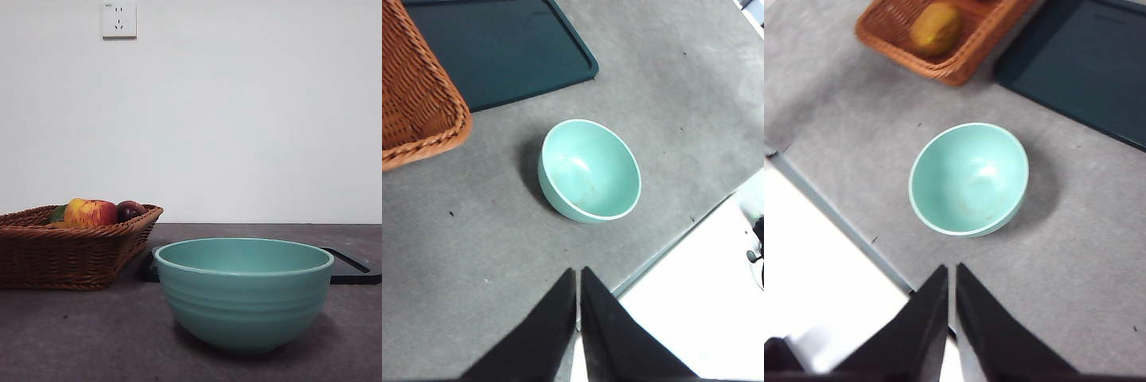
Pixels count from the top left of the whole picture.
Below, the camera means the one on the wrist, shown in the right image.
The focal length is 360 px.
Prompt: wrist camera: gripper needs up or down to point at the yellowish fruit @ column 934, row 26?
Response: Up.

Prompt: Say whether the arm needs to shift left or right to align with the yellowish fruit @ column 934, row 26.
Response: Left.

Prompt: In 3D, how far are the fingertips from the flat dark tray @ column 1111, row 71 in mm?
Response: 362 mm.

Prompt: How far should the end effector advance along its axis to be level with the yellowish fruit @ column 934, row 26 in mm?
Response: 389 mm.

